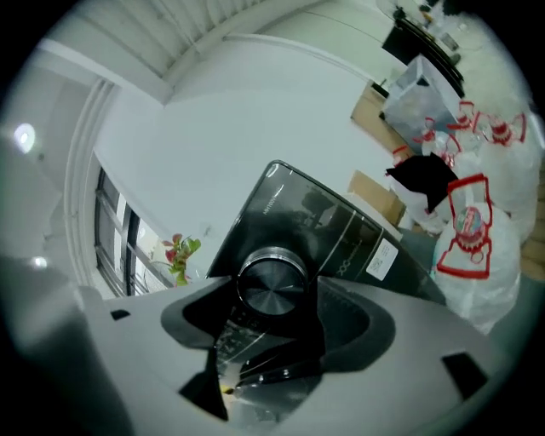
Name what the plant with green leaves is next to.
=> The plant is next to the window.
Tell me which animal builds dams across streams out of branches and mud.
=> Beavers build dams across streams out of branches and mud.
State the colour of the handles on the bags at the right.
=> The handles on the bags are red.
If I drew a straight line from the round dial at (271, 275) to the spot at pixel (281, 234), how long would it be?
=> 38mm
i need the depth for the spot at pixel (281, 234)
=> 119mm
Which one is farther, camera-wise: the spot at pixel (276, 128) or the round dial at (271, 275)?
=> the spot at pixel (276, 128)
Guess how far the spot at pixel (185, 114) is from the lens.
=> 865mm
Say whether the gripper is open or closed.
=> The gripper looks open, with its jaws on either side of the round knob.
